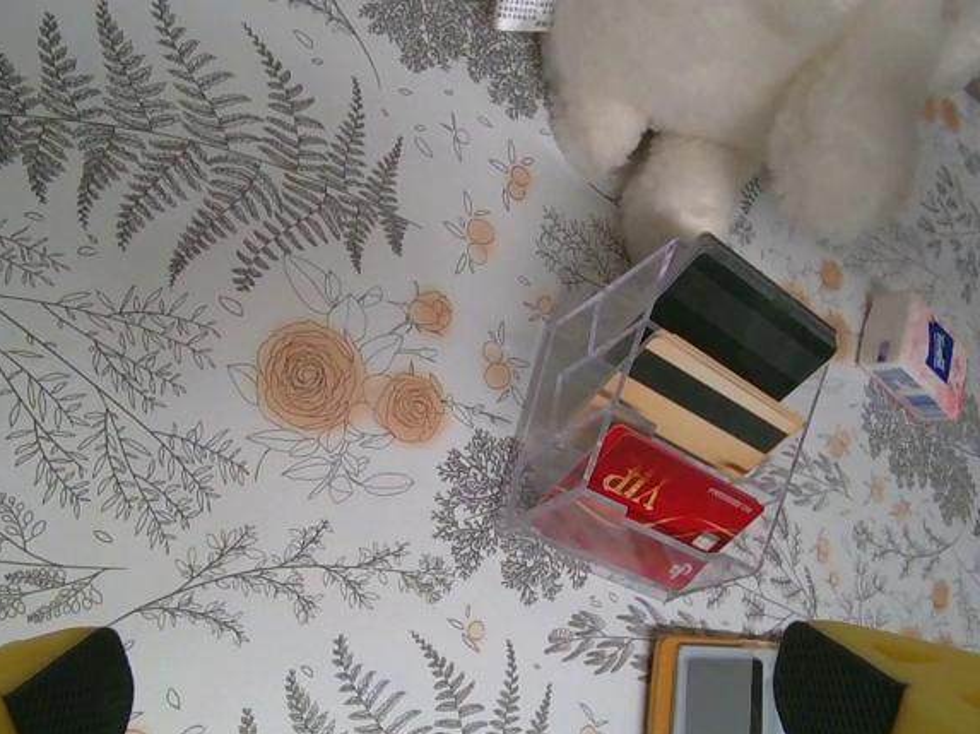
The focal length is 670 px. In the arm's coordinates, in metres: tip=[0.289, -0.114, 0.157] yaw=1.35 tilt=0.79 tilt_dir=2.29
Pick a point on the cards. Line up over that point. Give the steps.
Cards: pixel (690, 488)
Where the gripper would land: (225, 580)
Error right in the image: about 0.172 m
Error up in the image: about 0.028 m
Image right, in the arm's axes = (cos(yaw), sin(yaw)) = (cos(1.35), sin(1.35)) = (0.219, 0.976)
Image up, in the arm's axes = (-sin(yaw), cos(yaw)) = (-0.976, 0.219)
Move = error right * image right + error up * image up = 0.172 * (0.219, 0.976) + 0.028 * (-0.976, 0.219) = (0.010, 0.174) m
New position = tip + move = (0.289, -0.114) + (0.010, 0.174) = (0.299, 0.060) m
Length of the move = sqrt(0.010^2 + 0.174^2) = 0.174 m
Lined up already (within 0.02 m)? 0.174 >= 0.02, so no
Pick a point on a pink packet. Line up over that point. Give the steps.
Pink packet: pixel (917, 353)
Where the gripper would land: (225, 580)
Error right in the image: about 0.391 m
Error up in the image: about 0.109 m
Image right, in the arm's axes = (cos(yaw), sin(yaw)) = (cos(1.35), sin(1.35)) = (0.219, 0.976)
Image up, in the arm's axes = (-sin(yaw), cos(yaw)) = (-0.976, 0.219)
Move = error right * image right + error up * image up = 0.391 * (0.219, 0.976) + 0.109 * (-0.976, 0.219) = (-0.021, 0.405) m
New position = tip + move = (0.289, -0.114) + (-0.021, 0.405) = (0.268, 0.291) m
Length of the move = sqrt((-0.021)^2 + 0.405^2) = 0.406 m
Lined up already (within 0.02 m)? 0.406 >= 0.02, so no
